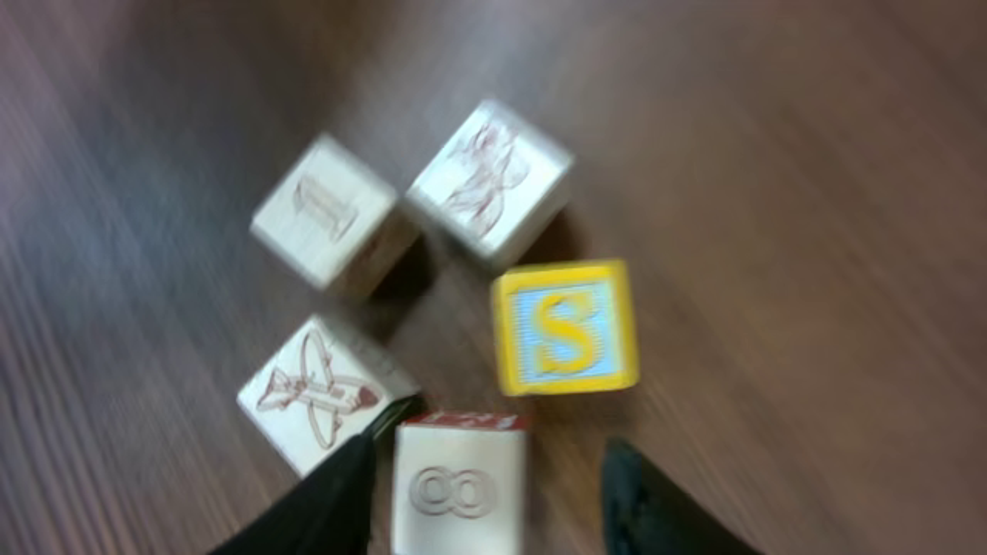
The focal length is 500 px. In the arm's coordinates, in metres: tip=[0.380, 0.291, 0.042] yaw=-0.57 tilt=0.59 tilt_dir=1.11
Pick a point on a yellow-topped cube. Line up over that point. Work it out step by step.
Yellow-topped cube: pixel (566, 349)
Spot straight below the gripper: (495, 439)
Offset right in the picture ≈ 0.017 m
Offset up in the picture ≈ 0.022 m
Picture right, in the arm's axes = (cos(yaw), sin(yaw)) = (cos(-0.57), sin(-0.57)) = (0.842, -0.540)
Picture up, in the arm's axes = (-sin(yaw), cos(yaw)) = (0.540, 0.842)
Move = offset right · picture right + offset up · picture up = 0.017 · (0.842, -0.540) + 0.022 · (0.540, 0.842) = (0.026, 0.009) m
New position = tip + move = (0.380, 0.291) + (0.026, 0.009) = (0.406, 0.300) m
Length of the move = √(0.026² + 0.009²) = 0.028 m
Lined up before moving (within 0.02 m)? 0.028 ≥ 0.02, so no
